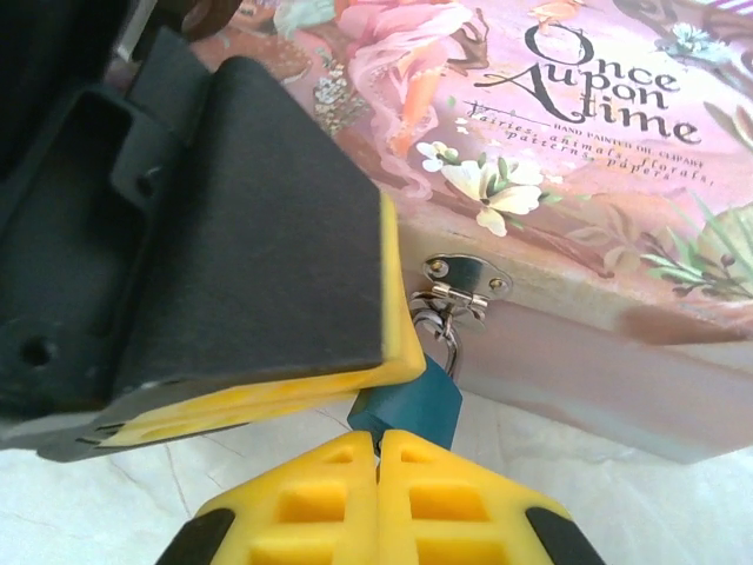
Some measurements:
1. How far is the padlock at column 406, row 403 laterally from where the fingertips are? A rough figure will do.
6 mm right
2. In the gripper frame, how far must I translate up or down so I'm aligned with the padlock at column 406, row 403? A rough figure will do.
9 mm up
3. What's the remaining forward stroke to the padlock at column 406, row 403? A rough figure will do.
7 mm
